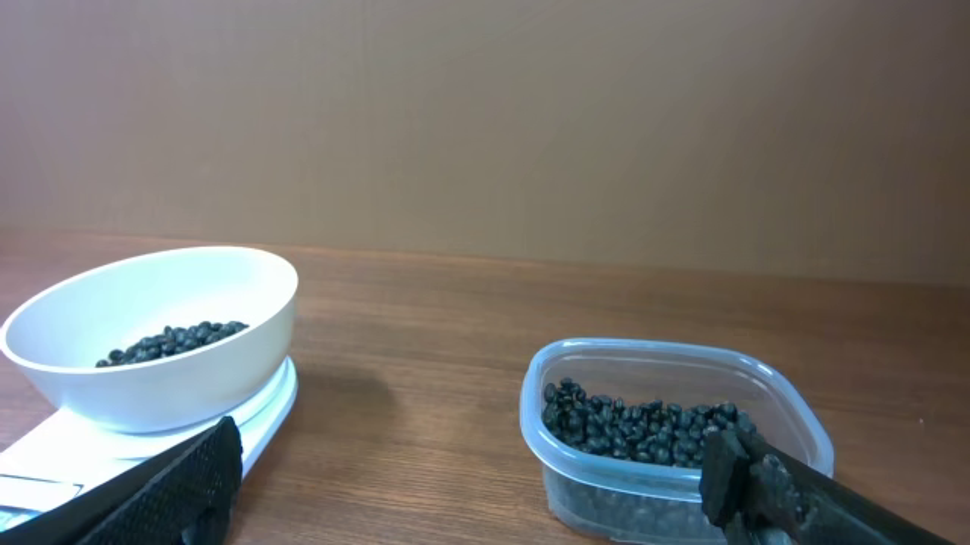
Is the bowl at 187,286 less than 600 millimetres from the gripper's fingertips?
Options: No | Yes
Yes
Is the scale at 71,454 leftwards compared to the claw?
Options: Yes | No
Yes
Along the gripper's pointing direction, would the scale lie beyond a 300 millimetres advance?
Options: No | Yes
No
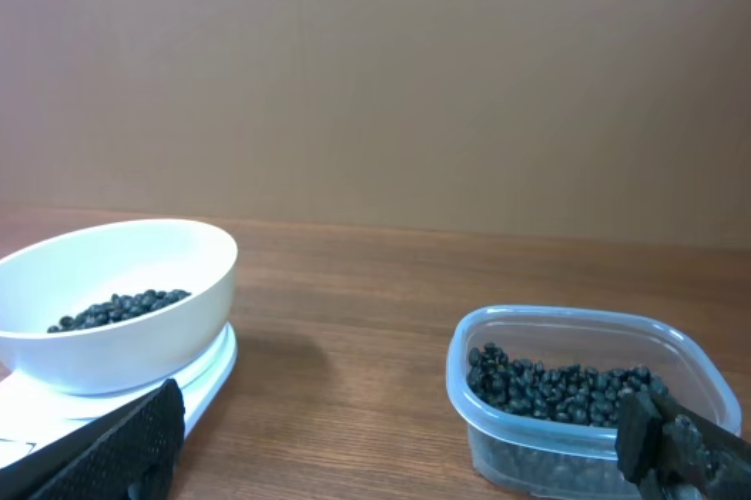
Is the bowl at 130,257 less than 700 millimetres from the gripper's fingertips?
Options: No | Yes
Yes
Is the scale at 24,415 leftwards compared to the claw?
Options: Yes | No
Yes
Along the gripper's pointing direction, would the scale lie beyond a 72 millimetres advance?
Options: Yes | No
Yes
